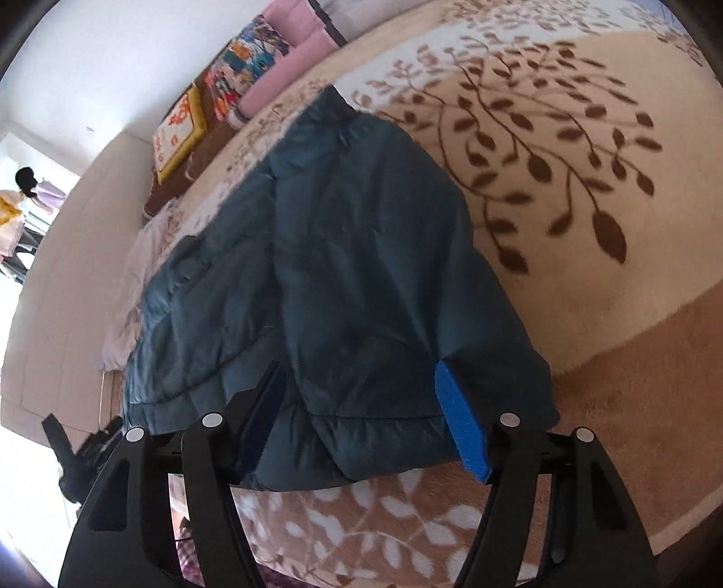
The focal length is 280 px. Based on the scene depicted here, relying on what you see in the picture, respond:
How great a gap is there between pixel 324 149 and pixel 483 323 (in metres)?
0.178

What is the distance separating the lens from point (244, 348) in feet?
0.579

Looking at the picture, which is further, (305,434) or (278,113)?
(278,113)

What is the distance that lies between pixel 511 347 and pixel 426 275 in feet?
0.177

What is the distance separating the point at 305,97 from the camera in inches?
19.54

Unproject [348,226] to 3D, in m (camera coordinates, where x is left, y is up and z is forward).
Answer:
(0.006, 0.043, 0.167)

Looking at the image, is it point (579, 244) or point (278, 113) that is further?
point (278, 113)

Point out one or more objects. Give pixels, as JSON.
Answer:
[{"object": "person", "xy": [22, 194]}]

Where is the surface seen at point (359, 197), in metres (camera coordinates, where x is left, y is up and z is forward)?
(0.000, 0.063, 0.169)

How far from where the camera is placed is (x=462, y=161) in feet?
0.671

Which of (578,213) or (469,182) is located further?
(469,182)

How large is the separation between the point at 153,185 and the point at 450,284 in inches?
58.12

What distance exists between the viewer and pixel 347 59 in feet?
1.561

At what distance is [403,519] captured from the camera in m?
0.142

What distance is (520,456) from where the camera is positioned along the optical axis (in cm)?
5.4

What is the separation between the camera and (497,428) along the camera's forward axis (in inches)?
2.61

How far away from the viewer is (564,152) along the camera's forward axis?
0.149 m

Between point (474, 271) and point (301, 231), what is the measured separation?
0.380 ft
